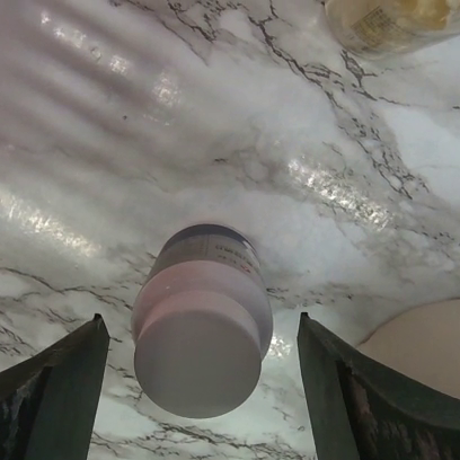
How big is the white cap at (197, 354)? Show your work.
Physical size ≈ 4.0 cm
Endpoints: (197, 291), (197, 417)
Size in the image = 417 - 291 = 126 px
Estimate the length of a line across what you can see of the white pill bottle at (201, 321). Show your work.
Physical size ≈ 4.6 cm
Endpoints: (132, 321), (272, 321)
Size in the image = 272 - 132 = 140 px
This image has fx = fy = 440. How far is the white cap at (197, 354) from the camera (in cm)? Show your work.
Distance from the camera = focal length * physical size / size in the image = 440 * 4.0 / 126 = 14.0 cm
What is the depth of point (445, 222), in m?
0.205
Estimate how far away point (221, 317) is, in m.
0.127
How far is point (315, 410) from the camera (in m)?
0.122
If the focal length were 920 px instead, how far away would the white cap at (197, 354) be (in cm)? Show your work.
Distance from the camera = focal length * physical size / size in the image = 920 * 4.0 / 126 = 29.2 cm
